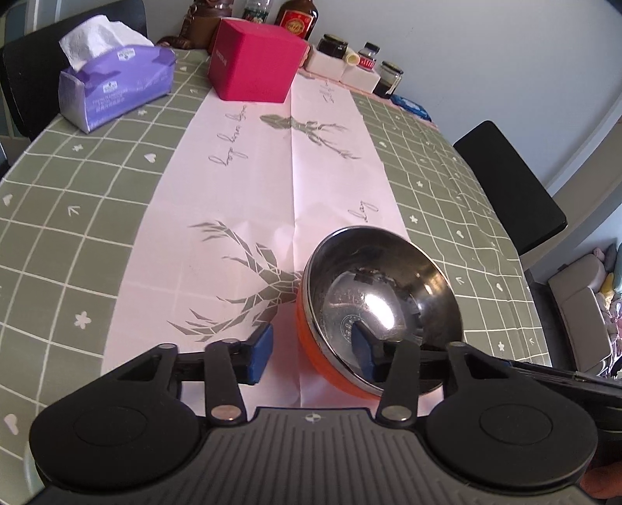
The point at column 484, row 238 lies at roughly 441 millimeters from the camera.
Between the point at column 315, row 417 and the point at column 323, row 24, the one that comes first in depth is the point at column 315, row 417.
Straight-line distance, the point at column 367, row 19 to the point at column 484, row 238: 631 millimeters.
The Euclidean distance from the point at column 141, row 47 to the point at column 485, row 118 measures 1025 millimeters.
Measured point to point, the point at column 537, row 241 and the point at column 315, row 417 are 596 millimeters apart.
